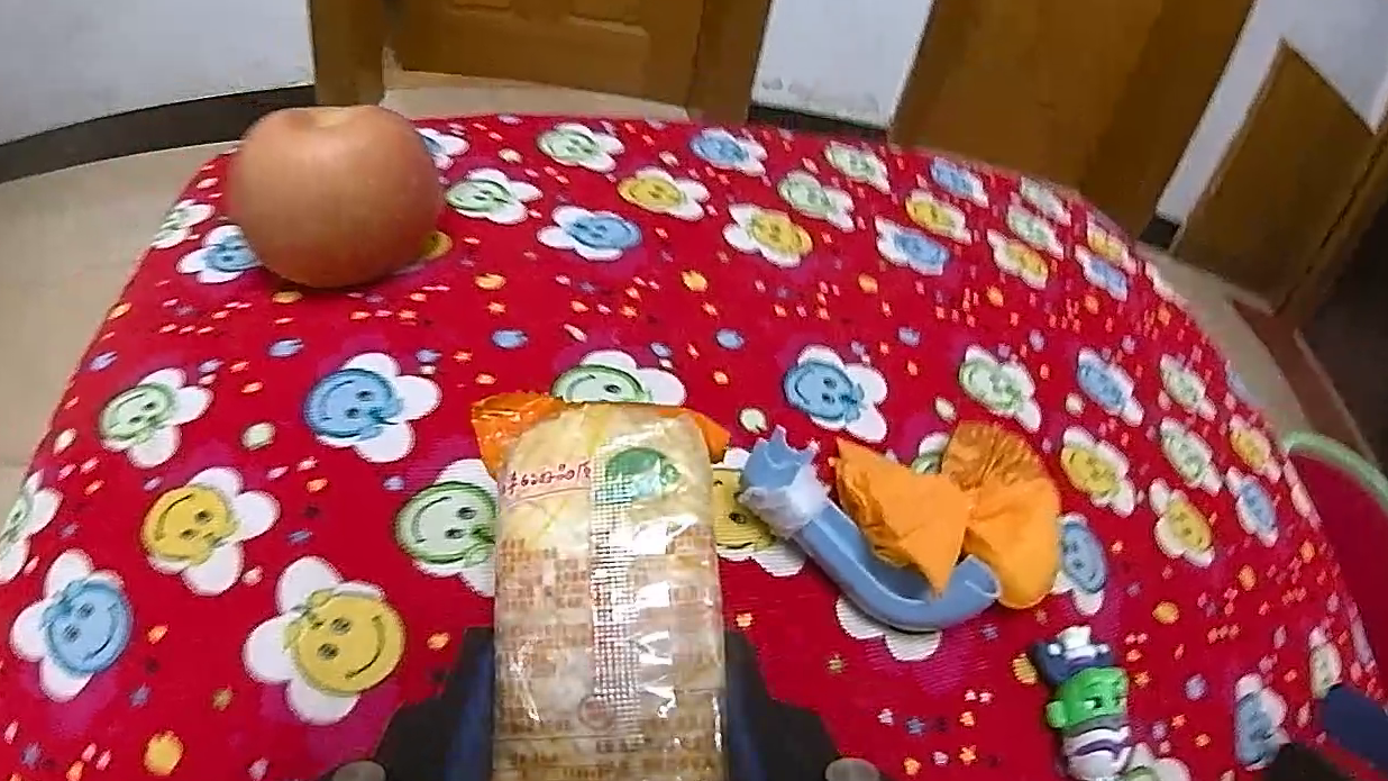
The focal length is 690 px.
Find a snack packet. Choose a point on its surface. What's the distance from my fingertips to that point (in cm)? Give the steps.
Where the fingertips would meet: at (614, 651), depth: about 13.1 cm
Snack packet: at (608, 627), depth: about 10.8 cm
Ahead = object depth - fingertip depth = 10.8 - 13.1 = -2.3 cm
Right of the fingertips: about -0.1 cm
Down from the fingertips: about -1.0 cm
Distance = sqrt(ahead^2 + right^2 + down^2) = sqrt((-2.3)^2 + (-0.1)^2 + (-1.0)^2) = 2.5 cm
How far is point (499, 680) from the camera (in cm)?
10.7
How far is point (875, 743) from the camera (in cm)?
14.7
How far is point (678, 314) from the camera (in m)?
0.23
